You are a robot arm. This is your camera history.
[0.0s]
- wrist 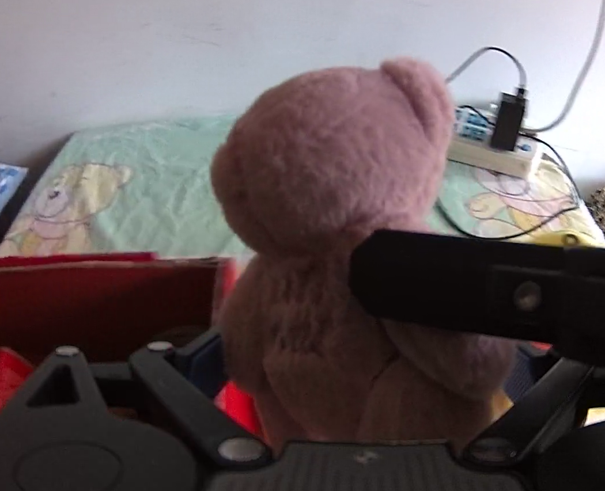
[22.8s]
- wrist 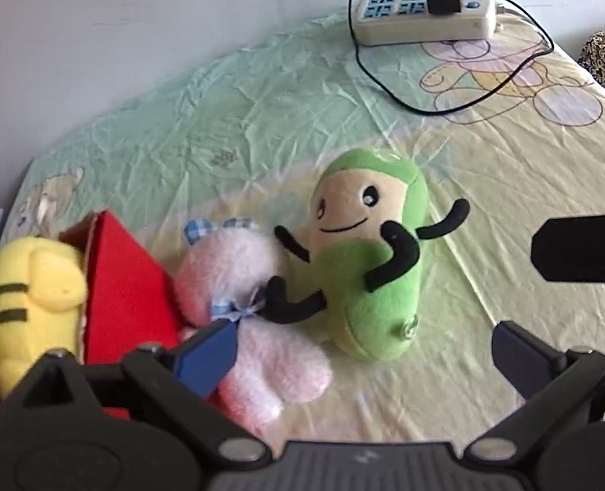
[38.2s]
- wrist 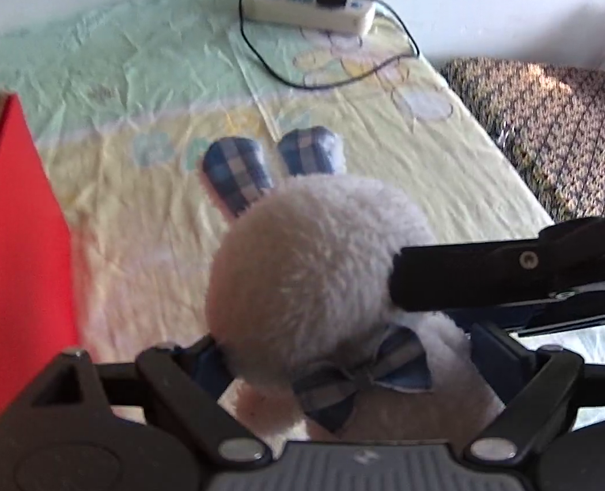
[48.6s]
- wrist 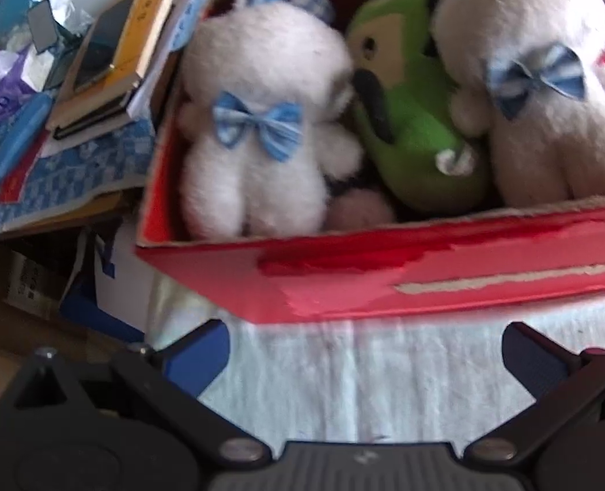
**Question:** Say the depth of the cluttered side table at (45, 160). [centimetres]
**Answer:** Roughly 47.4 cm from the viewpoint.

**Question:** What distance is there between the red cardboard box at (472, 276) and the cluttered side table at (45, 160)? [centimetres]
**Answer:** ~51.9 cm

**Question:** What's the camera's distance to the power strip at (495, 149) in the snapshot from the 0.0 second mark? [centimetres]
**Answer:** Estimated at 49.9 cm.

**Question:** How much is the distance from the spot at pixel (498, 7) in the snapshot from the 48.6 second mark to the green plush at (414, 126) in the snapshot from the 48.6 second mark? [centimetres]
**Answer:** Straight line: 6.4 cm.

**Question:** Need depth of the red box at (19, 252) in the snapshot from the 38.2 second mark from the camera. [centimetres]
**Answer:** 17.5 cm.

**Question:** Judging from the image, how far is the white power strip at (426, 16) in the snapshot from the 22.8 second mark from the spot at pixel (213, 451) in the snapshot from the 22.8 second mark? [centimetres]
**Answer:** Straight line: 45.6 cm.

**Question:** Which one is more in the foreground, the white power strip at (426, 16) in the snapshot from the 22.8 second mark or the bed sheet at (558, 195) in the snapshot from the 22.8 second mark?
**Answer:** I'd say the bed sheet.

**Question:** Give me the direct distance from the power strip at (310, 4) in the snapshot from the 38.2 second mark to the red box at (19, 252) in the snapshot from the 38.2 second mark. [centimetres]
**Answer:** Roughly 42.3 cm in a straight line.

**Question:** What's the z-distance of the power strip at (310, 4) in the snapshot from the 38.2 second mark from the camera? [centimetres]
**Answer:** Depth: 45.0 cm.

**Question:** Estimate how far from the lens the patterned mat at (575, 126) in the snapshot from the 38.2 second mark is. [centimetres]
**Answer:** Roughly 62.9 cm from the viewpoint.

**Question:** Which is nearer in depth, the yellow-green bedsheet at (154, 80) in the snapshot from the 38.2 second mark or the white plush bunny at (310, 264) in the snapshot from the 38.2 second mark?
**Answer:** Should be the white plush bunny.

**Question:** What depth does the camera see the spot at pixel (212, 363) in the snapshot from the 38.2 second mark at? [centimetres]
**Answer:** Around 11.1 cm.

